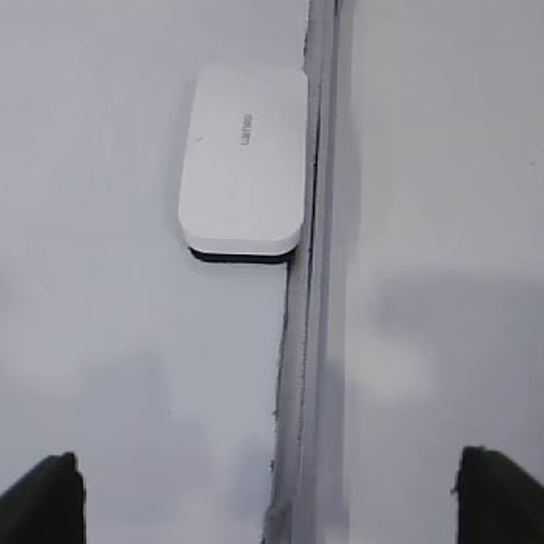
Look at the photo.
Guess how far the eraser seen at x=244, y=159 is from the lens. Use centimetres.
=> Measured from the camera, the eraser seen at x=244, y=159 is 38.0 cm away.
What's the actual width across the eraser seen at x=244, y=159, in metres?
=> The breadth of the eraser seen at x=244, y=159 is about 0.062 m.
